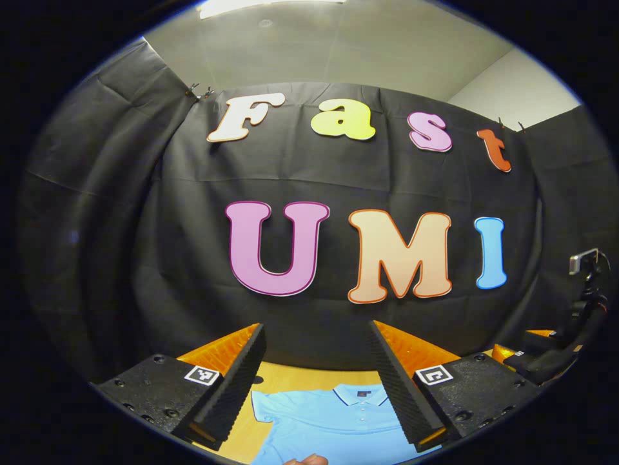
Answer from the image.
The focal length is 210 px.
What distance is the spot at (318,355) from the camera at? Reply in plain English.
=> 541 millimeters or so.
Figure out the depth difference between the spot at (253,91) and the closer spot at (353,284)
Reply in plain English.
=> 267 millimeters farther.
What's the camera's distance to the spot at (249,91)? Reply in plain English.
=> Looks like 812 millimeters.
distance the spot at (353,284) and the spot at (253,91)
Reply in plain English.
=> I get 1116 millimeters.
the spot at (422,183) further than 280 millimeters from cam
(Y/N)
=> Y
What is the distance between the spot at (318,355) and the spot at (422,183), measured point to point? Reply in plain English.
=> About 706 millimeters.
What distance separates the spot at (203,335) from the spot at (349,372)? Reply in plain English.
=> That's roughly 520 millimeters.
